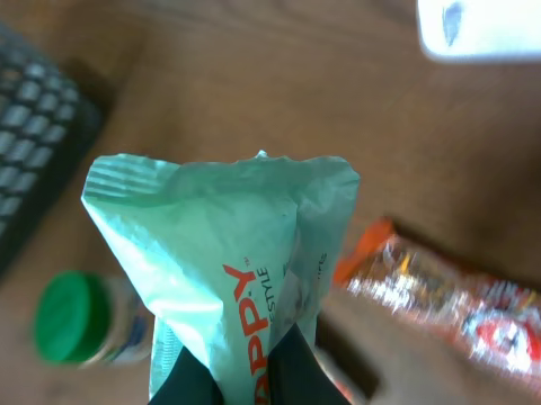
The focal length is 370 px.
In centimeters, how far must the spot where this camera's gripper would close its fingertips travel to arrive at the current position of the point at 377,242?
15.6

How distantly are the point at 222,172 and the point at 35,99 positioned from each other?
378mm

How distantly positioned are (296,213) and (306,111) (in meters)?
0.234

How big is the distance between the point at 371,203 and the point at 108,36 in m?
0.464

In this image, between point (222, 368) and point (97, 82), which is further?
point (97, 82)

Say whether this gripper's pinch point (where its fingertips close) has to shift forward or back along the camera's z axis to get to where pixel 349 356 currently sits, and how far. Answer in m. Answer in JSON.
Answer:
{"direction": "forward", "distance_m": 0.136}

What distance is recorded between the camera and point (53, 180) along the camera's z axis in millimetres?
425

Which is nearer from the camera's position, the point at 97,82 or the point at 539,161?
the point at 539,161

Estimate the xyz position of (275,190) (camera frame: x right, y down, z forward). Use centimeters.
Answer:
(0.1, -0.3, 8.7)

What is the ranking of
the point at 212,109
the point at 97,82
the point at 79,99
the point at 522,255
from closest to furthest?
the point at 522,255 → the point at 212,109 → the point at 79,99 → the point at 97,82

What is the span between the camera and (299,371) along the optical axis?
6.1cm

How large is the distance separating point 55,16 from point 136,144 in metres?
0.442

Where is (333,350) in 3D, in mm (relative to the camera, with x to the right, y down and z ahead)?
(39, 94, 236)

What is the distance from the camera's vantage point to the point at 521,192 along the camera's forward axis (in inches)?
8.56

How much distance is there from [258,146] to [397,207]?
0.126 m

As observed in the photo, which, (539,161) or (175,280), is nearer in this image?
(175,280)

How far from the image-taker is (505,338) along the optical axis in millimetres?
181

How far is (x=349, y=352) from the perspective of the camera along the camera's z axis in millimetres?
231

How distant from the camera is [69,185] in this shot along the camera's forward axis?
0.438 meters

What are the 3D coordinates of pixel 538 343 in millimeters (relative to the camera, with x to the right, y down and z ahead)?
(119, 63, 175)

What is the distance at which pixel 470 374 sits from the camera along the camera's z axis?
0.661 ft

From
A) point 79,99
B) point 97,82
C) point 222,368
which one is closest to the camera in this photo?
point 222,368

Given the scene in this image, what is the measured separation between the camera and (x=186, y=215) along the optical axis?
7.7 cm

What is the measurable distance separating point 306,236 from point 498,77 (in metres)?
0.223

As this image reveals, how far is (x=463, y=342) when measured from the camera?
0.627 feet

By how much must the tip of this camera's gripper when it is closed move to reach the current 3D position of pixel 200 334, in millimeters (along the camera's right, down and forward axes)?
(-4, -9, -26)

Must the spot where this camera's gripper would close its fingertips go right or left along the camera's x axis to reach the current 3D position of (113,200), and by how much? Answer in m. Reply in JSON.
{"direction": "left", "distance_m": 0.026}
